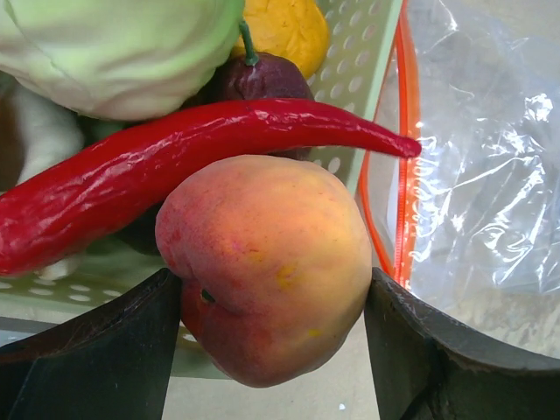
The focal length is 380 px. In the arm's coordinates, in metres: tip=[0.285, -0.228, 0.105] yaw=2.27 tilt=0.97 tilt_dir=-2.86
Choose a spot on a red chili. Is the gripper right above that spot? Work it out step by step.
Red chili: at (82, 199)
Where the gripper would land: (274, 274)
Gap right in the image ~ -0.067 m
Gap up in the image ~ 0.028 m
Image right, in the arm's axes = (cos(yaw), sin(yaw)) = (cos(2.27), sin(2.27)) = (-0.644, 0.765)
Image up, in the arm's axes = (-sin(yaw), cos(yaw)) = (-0.765, -0.644)
Move = gap right * image right + gap up * image up = -0.067 * (-0.644, 0.765) + 0.028 * (-0.765, -0.644) = (0.022, -0.069) m
New position = tip + move = (0.285, -0.228) + (0.022, -0.069) = (0.307, -0.297) m
Distance to move = sqrt(0.022**2 + (-0.069)**2) = 0.072 m
Lined up (within 0.02 m)? 0.072 >= 0.02, so no
